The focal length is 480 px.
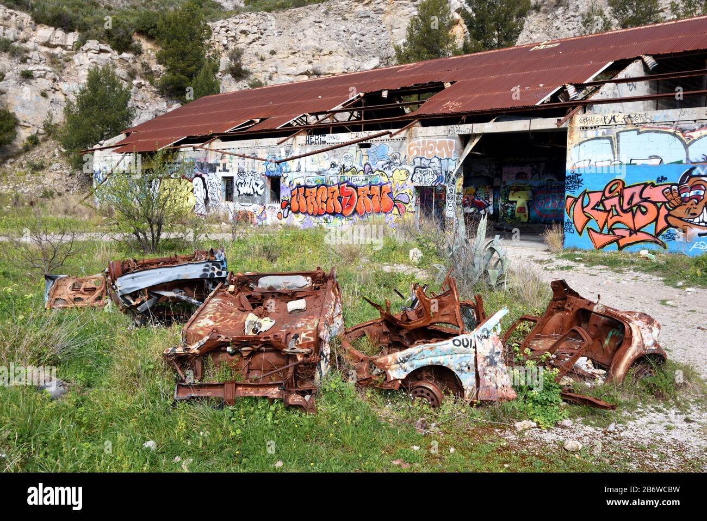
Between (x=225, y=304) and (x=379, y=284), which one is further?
(x=379, y=284)

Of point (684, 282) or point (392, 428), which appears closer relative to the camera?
point (392, 428)

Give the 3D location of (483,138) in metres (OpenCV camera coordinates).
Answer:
(5.40, -5.07, 19.97)

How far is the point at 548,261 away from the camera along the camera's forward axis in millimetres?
12914

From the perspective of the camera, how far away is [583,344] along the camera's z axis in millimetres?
5242

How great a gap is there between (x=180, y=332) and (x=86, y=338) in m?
1.45

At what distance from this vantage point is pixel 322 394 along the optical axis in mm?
4594

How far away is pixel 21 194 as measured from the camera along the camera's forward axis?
97.3 feet

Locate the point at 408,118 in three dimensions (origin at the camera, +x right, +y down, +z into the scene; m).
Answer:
(1.98, -5.14, 17.39)

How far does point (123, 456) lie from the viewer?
362cm

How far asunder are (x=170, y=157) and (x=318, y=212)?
9.13 meters

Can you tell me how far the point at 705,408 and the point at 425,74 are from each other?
19738 mm

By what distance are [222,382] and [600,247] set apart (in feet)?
42.9

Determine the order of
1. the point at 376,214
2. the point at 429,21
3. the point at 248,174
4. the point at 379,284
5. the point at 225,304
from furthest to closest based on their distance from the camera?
the point at 429,21 → the point at 248,174 → the point at 376,214 → the point at 379,284 → the point at 225,304

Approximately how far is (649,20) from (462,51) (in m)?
12.7

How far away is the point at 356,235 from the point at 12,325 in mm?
10194

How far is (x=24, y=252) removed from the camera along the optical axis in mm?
11039

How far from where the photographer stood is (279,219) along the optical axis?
2103 centimetres

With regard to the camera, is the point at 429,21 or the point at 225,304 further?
the point at 429,21

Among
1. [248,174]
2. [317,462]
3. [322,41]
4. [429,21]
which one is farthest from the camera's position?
[322,41]

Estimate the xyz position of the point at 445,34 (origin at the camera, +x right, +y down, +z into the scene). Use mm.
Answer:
(6806, -16804, 35656)

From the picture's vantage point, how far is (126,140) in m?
27.1

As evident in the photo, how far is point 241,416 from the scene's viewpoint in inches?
164
